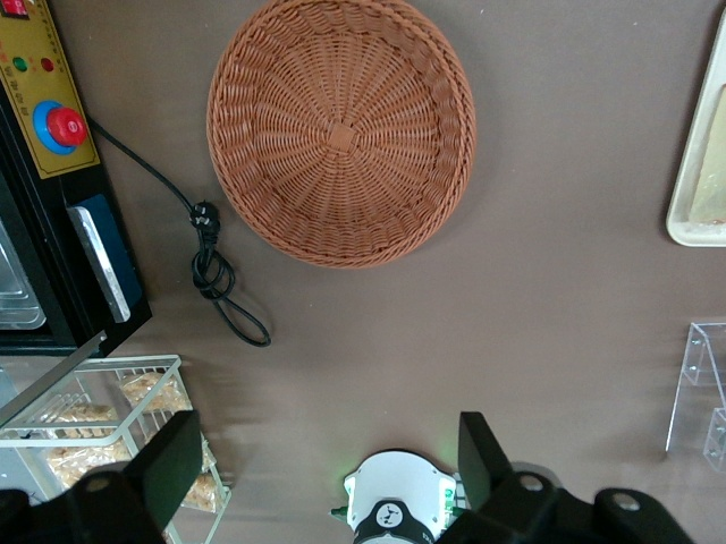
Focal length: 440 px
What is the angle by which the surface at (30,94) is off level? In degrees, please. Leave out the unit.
90

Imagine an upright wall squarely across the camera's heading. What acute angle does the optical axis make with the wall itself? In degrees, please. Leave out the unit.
26

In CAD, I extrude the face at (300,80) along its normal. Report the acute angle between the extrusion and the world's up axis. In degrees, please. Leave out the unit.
4

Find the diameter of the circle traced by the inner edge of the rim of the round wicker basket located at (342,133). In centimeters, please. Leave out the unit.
27.4

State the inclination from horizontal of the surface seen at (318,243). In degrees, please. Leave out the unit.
58

